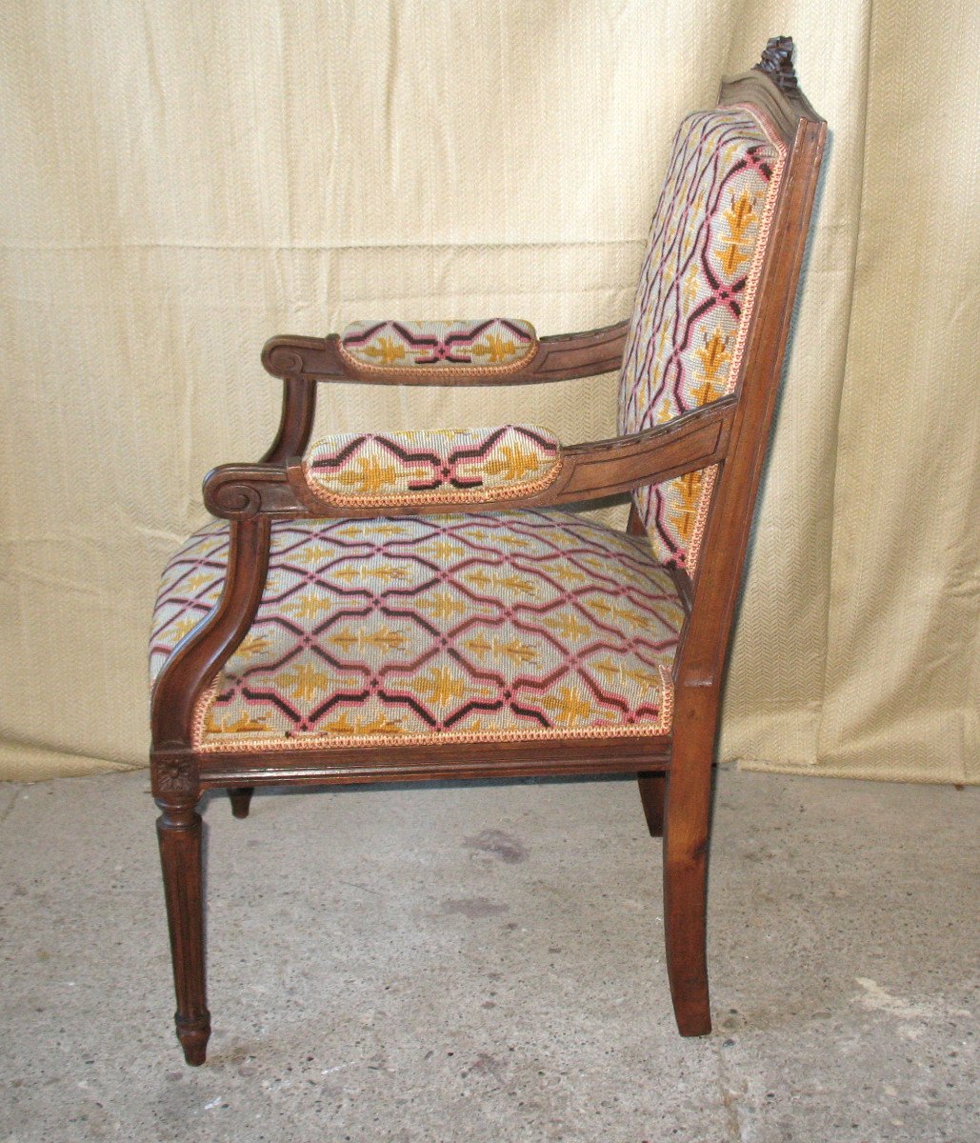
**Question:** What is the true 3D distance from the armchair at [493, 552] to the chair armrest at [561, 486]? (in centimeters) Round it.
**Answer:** About 25 centimeters.

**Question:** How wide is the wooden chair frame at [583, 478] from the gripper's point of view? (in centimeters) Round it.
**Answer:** About 58 centimeters.

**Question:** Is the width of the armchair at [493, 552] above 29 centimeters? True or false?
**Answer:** True.

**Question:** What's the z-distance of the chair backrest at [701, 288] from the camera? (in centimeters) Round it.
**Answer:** About 175 centimeters.

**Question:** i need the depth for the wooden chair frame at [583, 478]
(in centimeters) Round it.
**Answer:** About 169 centimeters.

